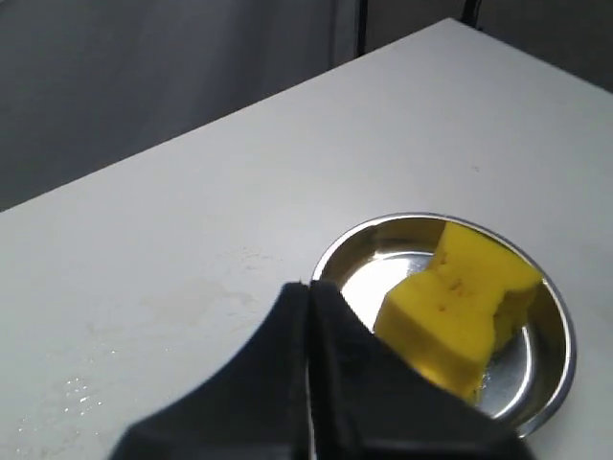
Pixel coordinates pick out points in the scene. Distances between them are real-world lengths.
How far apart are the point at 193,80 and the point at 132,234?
78.1 cm

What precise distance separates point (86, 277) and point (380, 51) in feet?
1.925

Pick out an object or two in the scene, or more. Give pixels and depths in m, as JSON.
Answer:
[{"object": "sponge", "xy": [460, 292], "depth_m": 0.405}, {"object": "plate", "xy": [564, 331], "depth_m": 0.416}, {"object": "worktop", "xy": [288, 162], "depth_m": 0.616}]

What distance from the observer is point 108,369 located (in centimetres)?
42.6

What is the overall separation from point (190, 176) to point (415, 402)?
56.0cm

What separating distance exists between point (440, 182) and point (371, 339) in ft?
1.748

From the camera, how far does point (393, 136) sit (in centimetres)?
65.3

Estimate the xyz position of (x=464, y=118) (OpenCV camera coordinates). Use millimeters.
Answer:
(229, -130, 682)

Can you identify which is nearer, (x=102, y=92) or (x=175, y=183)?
(x=175, y=183)

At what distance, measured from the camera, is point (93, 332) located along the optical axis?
450 millimetres

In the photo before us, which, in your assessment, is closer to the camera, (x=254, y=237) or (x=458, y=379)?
(x=458, y=379)

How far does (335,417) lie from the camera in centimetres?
6.2

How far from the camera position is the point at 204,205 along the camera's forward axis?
56.2 centimetres

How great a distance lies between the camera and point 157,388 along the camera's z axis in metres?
0.415

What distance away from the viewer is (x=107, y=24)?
1.009 metres

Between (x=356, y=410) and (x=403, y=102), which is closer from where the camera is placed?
(x=356, y=410)

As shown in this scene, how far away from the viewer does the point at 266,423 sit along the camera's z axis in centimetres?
5.7

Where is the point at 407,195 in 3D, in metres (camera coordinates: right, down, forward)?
(0.125, -0.016, 0.575)
